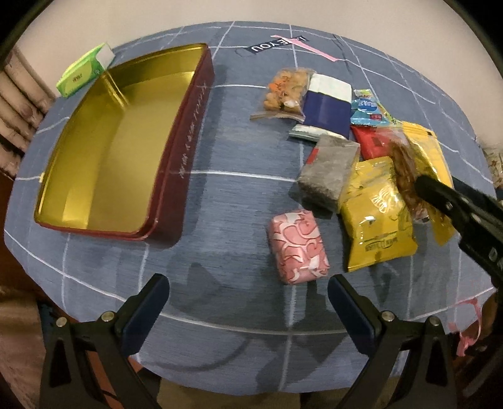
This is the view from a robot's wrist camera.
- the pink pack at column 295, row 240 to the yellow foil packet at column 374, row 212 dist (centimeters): 7.1
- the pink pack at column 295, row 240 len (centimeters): 4.9
